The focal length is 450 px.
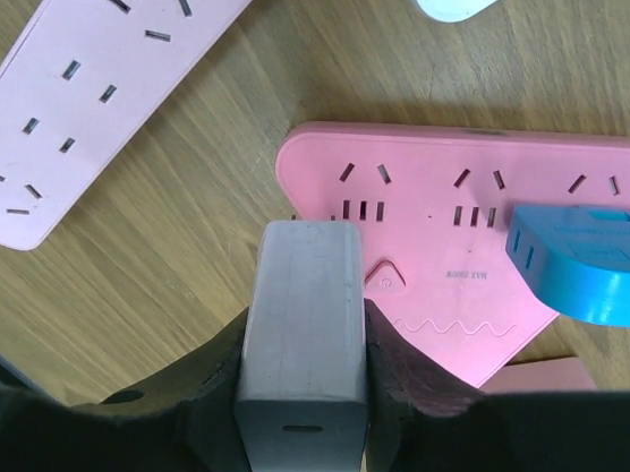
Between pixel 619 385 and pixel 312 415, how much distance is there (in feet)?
0.816

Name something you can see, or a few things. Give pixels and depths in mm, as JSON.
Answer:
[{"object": "blue plug", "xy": [597, 266], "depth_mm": 115}, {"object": "pink triangular power strip", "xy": [461, 232], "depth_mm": 170}, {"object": "grey plug block", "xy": [304, 312], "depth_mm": 108}]

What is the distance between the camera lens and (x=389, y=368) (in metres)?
0.085

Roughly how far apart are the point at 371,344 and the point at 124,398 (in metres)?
0.052

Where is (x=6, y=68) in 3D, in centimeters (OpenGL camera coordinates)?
(-9.7, 5.2, -14.3)

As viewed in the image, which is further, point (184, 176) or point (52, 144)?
point (184, 176)

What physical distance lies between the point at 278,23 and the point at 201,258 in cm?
11.6

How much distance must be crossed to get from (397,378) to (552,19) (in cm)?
15.0

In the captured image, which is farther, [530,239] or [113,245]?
[113,245]

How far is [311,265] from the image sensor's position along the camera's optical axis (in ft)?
0.389

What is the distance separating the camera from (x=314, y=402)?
0.304 feet

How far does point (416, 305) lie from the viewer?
0.617 feet

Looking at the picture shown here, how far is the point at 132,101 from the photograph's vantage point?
0.518 feet

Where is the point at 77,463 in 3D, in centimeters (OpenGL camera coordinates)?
(-2.4, -2.3, -4.6)

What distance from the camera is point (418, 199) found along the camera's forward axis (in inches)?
6.47

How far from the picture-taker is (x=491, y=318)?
0.607 feet

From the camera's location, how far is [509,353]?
191 millimetres

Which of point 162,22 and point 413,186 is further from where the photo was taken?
point 413,186
